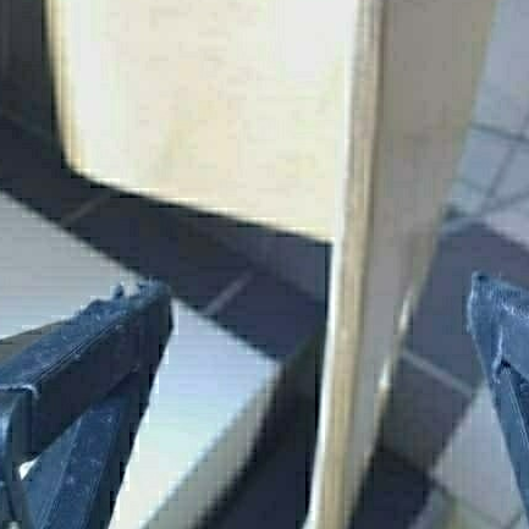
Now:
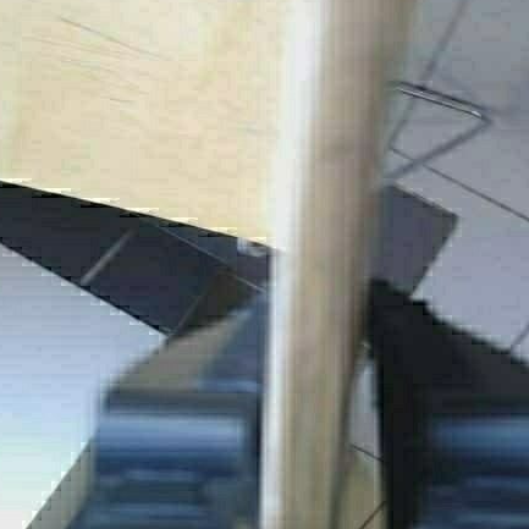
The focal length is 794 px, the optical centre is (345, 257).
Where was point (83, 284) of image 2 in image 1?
[210, 312]
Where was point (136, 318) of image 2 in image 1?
[254, 347]
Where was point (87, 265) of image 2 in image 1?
[214, 295]
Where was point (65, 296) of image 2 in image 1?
[193, 321]
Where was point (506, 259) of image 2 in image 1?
out of view
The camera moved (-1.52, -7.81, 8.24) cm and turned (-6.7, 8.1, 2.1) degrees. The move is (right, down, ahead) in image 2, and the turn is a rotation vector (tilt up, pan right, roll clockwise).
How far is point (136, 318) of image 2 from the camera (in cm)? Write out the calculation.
In image 1: (254, 347)
Lens distortion: small
With the camera's turn undone = (254, 347) rotated by (6.7, -8.1, -2.1) degrees = (140, 260)
Parallax in y = 260 - 318 = -58 px
Pixels from centre = 260 - 257 = 3 px
Depth = (focal length × move down - pixels from centre × move ahead) / parallax = (794 × (-7.81) - 3 × 8.24) / (-58) = (-6201.14 - 24.72) / (-58) = -6225.86 / (-58) = 107.3 cm
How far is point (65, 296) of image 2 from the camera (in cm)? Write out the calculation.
In image 1: (193, 321)
Lens distortion: small
With the camera's turn undone = (193, 321) rotated by (6.7, -8.1, -2.1) degrees = (74, 236)
Parallax in y = 236 - 296 = -60 px
Pixels from centre = 236 - 257 = -21 px
Depth = (focal length × move down - pixels from centre × move ahead) / parallax = (794 × (-7.81) - (-21) × 8.24) / (-60) = (-6201.14 - (-173.04)) / (-60) = -6028.1 / (-60) = 100.5 cm
